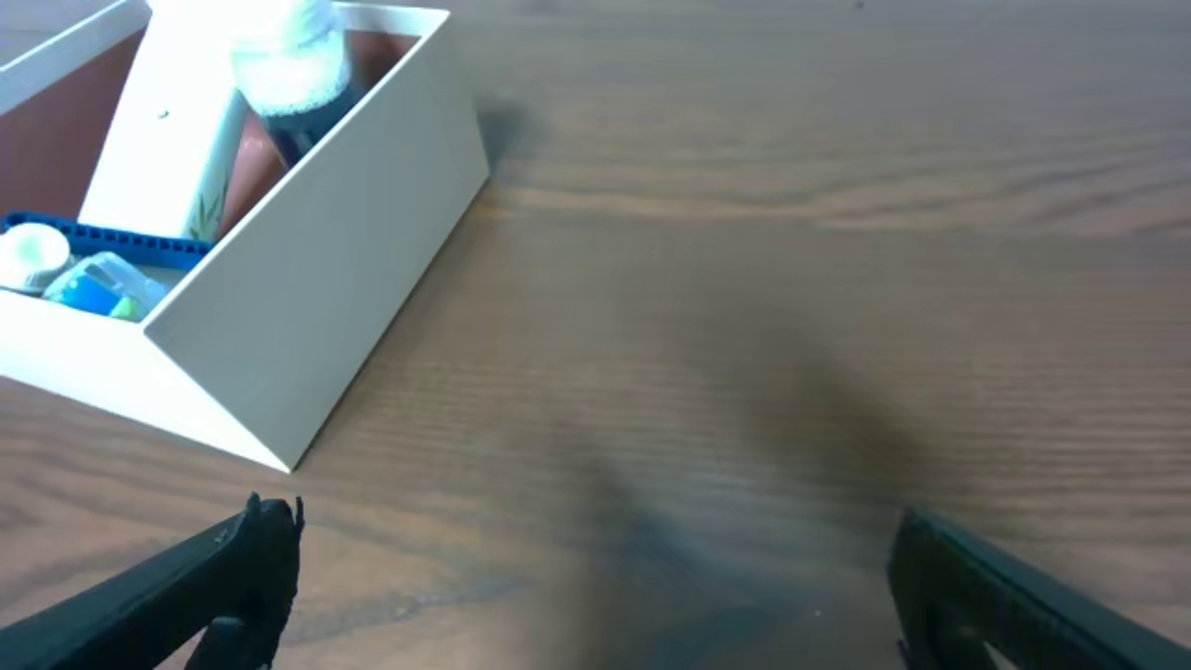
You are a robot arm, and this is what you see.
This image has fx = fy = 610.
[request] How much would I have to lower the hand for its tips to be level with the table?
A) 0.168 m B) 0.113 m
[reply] B)
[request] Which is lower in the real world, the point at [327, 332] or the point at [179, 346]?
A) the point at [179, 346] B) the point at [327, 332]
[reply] B)
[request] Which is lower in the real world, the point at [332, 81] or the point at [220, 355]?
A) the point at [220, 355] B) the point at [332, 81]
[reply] A)
